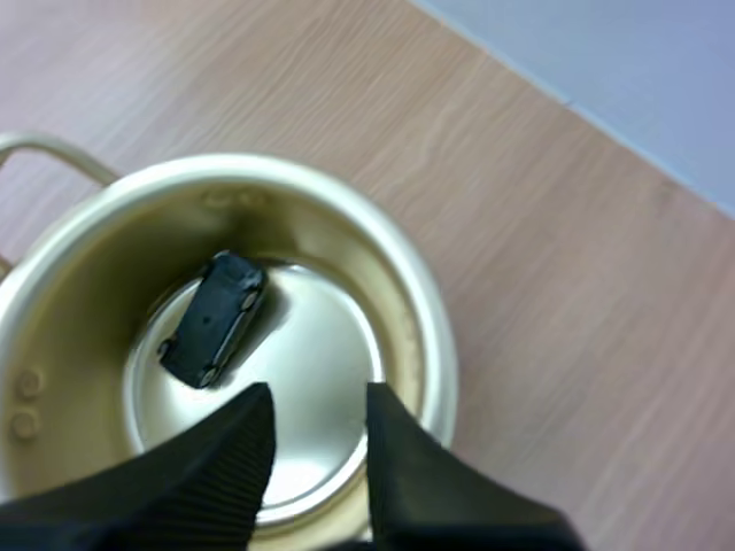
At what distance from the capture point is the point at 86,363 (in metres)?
0.184

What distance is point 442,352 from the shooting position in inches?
5.75

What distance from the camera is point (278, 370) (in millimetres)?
210

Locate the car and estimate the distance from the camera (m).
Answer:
(215, 318), 0.199 m

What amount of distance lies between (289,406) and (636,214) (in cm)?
20.8

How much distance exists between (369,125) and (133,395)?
0.186 metres

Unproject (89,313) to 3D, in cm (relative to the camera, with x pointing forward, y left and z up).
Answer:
(18.0, 11.5, -1.4)

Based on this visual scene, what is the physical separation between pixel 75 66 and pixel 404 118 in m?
0.202

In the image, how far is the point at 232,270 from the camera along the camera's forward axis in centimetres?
20.0

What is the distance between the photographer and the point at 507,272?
0.231m

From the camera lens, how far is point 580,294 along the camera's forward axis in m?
0.228

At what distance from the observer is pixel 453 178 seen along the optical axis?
0.246 meters

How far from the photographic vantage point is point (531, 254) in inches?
9.21

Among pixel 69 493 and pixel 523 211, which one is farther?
pixel 523 211

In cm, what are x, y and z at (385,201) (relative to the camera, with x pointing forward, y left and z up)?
(24.2, -0.8, 4.3)

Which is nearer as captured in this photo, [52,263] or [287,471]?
[52,263]

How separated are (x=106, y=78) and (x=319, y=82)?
129mm

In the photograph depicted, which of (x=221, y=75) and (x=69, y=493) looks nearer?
(x=69, y=493)
